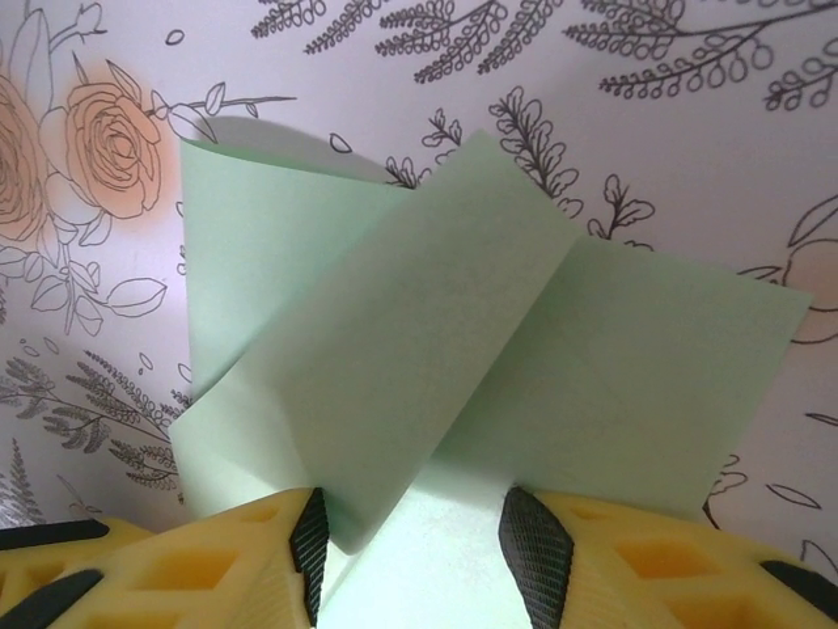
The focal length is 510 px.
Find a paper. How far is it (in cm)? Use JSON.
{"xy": [354, 383], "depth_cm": 9.0}
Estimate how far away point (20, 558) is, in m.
0.113
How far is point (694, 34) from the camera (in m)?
0.059
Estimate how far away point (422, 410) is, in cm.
8.7
